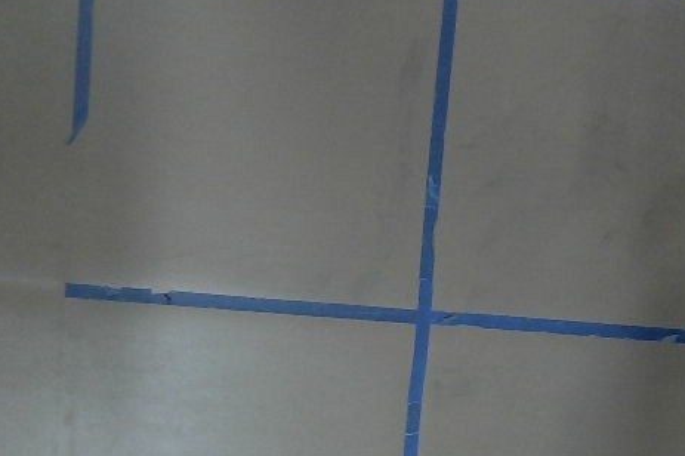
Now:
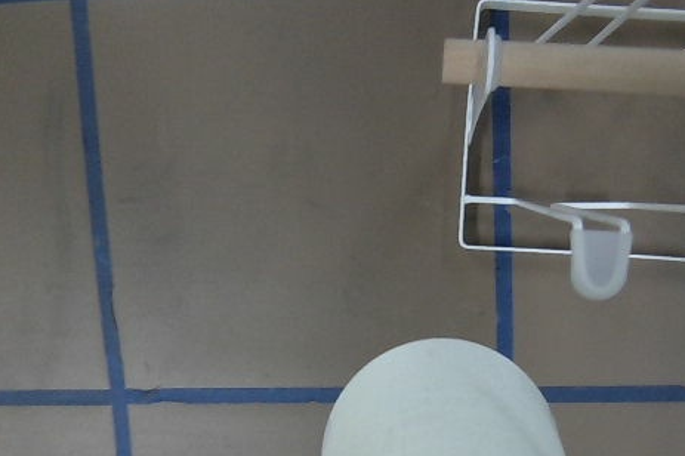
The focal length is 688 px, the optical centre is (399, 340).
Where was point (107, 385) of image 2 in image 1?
[415, 306]
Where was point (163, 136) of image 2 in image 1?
[503, 97]
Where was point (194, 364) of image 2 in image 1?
[496, 294]
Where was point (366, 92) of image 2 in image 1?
[677, 83]
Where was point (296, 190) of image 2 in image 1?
[608, 155]
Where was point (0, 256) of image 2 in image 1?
[339, 182]
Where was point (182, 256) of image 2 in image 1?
[502, 200]
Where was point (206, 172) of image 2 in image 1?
[535, 131]
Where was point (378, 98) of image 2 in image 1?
out of view
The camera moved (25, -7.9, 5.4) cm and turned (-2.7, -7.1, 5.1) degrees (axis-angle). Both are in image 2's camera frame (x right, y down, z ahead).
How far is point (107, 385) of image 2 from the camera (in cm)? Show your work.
In image 1: (415, 306)
Lens distortion: small
Corrected for the turn = (415, 306) rotated by (2.7, 7.1, -5.1) degrees = (496, 268)
Shift in x = 496 − 107 = 389 px
Pixels from centre = 496 − 399 = 97 px
Depth = (focal length × move right − pixels from centre × move ahead) ÷ shift = (688 × 25 − 97 × 5.4) ÷ 389 = (17200 − 523.8) ÷ 389 = 16676.2 ÷ 389 = 42.9 cm
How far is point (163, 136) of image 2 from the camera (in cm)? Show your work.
In image 1: (503, 97)
Lens distortion: small
Corrected for the turn = (503, 97) rotated by (2.7, 7.1, -5.1) degrees = (570, 41)
Shift in x = 570 − 163 = 407 px
Pixels from centre = 570 − 399 = 171 px
Depth = (focal length × move right − pixels from centre × move ahead) ÷ shift = (688 × 25 − 171 × 5.4) ÷ 407 = (17200 − 923.4) ÷ 407 = 16276.6 ÷ 407 = 40.0 cm
